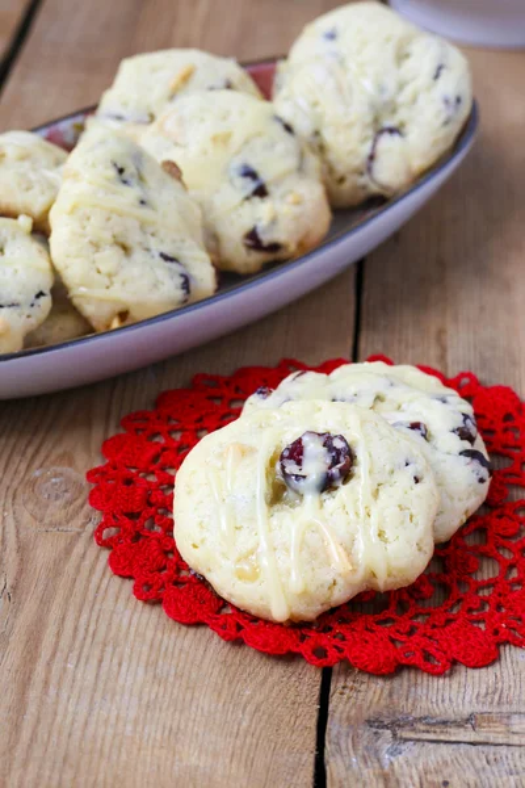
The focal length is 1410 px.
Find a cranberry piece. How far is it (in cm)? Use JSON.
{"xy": [320, 460], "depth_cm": 33.6}
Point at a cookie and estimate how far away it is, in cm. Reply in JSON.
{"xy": [303, 508], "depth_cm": 33.3}
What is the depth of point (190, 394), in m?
0.402
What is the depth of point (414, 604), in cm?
34.1
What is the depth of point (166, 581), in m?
0.346
